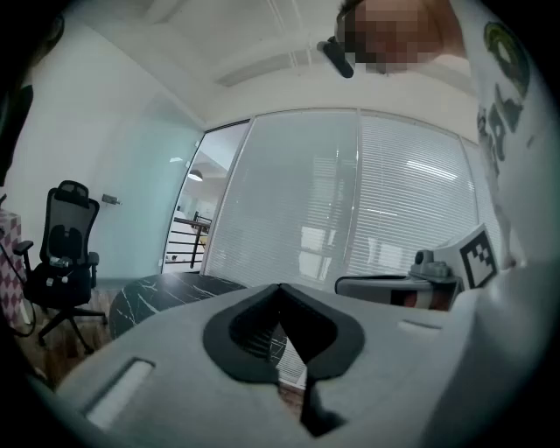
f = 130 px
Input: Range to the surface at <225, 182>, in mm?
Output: 1074
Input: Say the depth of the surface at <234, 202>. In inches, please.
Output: 39.9
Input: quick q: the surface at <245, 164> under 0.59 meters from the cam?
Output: no
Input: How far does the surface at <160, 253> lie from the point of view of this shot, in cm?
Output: 120.0
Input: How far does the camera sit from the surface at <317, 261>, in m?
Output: 0.727
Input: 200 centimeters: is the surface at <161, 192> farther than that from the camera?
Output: no
